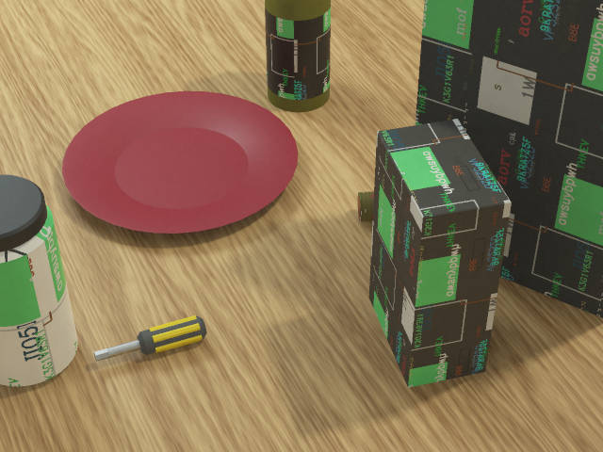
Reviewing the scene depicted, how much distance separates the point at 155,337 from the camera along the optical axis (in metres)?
0.825

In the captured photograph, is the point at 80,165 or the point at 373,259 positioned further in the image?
the point at 80,165

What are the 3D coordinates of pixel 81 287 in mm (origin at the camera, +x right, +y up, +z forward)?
(-180, -50, 893)

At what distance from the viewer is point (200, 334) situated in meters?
0.836

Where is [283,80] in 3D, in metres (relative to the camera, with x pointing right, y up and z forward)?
(-0.018, 0.141, 1.060)

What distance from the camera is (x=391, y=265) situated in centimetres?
79.6

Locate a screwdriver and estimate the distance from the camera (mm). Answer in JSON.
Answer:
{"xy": [160, 338], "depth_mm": 825}

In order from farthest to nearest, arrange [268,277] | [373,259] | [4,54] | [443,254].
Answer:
1. [4,54]
2. [268,277]
3. [373,259]
4. [443,254]

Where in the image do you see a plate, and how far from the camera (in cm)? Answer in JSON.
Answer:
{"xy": [180, 162], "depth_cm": 101.3}

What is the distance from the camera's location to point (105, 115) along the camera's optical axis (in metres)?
1.052

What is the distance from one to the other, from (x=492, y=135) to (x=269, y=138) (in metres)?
0.270

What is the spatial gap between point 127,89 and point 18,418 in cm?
42.7

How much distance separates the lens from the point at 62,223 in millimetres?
954

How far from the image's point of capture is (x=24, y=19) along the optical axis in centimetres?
122.2

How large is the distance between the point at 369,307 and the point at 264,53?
0.395 m

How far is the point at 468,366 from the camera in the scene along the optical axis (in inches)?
31.93

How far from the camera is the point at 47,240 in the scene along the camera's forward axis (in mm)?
747

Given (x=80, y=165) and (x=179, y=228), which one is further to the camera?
(x=80, y=165)

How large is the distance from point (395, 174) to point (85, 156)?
372 mm
